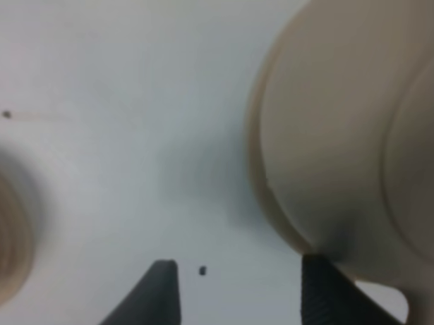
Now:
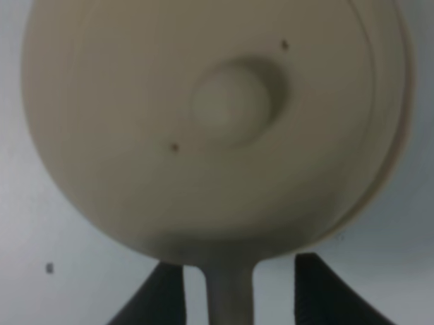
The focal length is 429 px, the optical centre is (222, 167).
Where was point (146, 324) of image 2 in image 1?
on the gripper
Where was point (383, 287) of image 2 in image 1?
out of view
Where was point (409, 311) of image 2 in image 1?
out of view
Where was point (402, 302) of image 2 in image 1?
out of view
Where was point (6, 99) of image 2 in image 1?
[178, 122]
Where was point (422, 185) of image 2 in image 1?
out of view
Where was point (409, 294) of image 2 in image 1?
out of view
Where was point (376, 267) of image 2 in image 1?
out of view
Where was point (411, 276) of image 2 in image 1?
out of view
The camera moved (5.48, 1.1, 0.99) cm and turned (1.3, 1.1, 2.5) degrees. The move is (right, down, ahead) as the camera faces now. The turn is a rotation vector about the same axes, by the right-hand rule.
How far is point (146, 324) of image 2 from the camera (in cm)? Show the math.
In image 1: it moves with the camera, so can't triangulate
Depth ≈ 8.4 cm
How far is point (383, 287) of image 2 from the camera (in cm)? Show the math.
In image 1: out of view, so can't triangulate
Depth ≈ 16.0 cm
